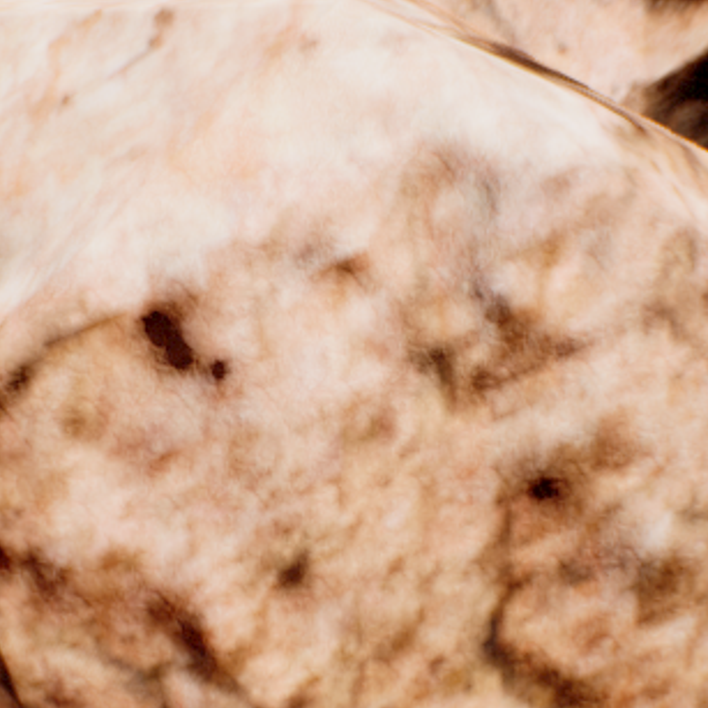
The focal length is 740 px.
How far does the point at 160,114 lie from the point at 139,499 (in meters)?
1.78

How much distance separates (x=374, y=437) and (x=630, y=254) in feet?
4.69

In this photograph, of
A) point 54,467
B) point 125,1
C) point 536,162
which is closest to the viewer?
point 54,467

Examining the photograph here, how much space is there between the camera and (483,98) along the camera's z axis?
3.32 m

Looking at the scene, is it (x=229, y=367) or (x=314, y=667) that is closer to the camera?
(x=229, y=367)

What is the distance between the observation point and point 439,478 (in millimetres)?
3384

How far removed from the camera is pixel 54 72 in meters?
3.79

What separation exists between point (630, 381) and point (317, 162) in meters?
1.74

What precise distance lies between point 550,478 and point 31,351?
7.84 ft

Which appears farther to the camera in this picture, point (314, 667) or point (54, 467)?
point (314, 667)

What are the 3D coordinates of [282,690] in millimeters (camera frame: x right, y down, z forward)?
(-346, 1606, 3419)

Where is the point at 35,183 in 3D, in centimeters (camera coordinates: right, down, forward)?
(-160, -85, 366)

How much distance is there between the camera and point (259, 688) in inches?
134

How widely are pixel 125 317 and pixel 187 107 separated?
103cm

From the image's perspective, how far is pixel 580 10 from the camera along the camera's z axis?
18.0 ft

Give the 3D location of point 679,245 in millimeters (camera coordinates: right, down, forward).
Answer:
(1473, -484, 3486)

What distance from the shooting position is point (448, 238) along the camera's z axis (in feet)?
10.9

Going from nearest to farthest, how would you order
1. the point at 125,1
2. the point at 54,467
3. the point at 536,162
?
the point at 54,467
the point at 536,162
the point at 125,1

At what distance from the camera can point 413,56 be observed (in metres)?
3.27

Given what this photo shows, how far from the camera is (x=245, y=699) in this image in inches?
135

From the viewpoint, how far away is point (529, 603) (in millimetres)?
3537

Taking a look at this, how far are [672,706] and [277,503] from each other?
2.28 m

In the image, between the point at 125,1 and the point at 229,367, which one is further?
the point at 125,1
